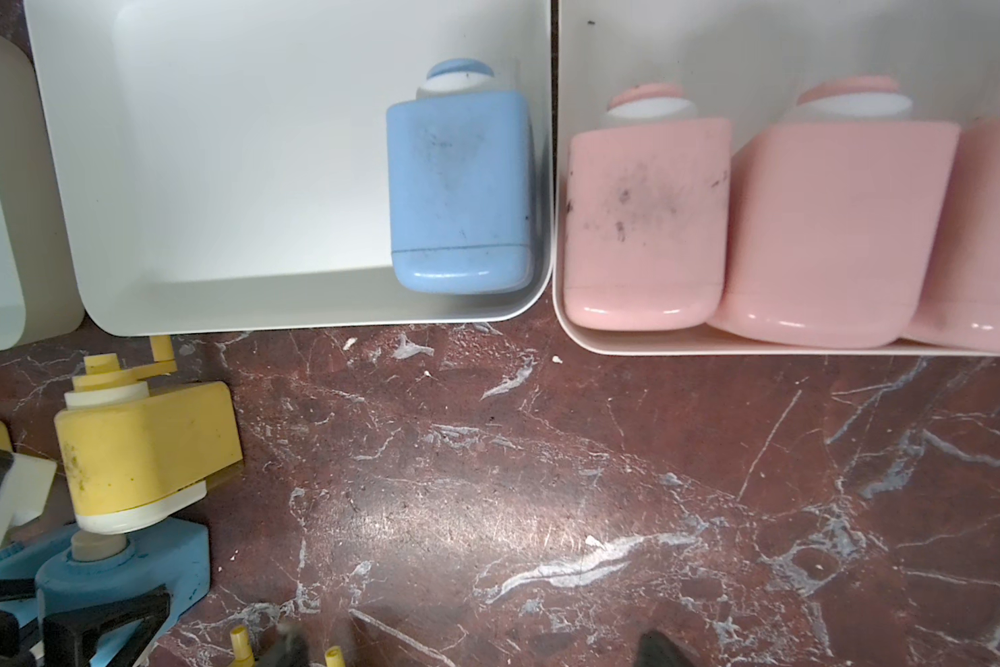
How wide should I open the fingers to get around the light blue pencil sharpener located at column 460, row 139? Roughly is fine. It's about 53 mm across.
Let me know whether the end pink sharpener located at column 653, row 164 exceeds 40 mm in width. (Y/N) Y
From the light blue pencil sharpener located at column 460, row 139, how far is the white tray located at column 217, row 106? Roughly is fine. Close to 188 mm.
Which of the two, the light blue pencil sharpener located at column 460, row 139 or the white tray located at column 217, row 106, is further from the camera? It would be the white tray.
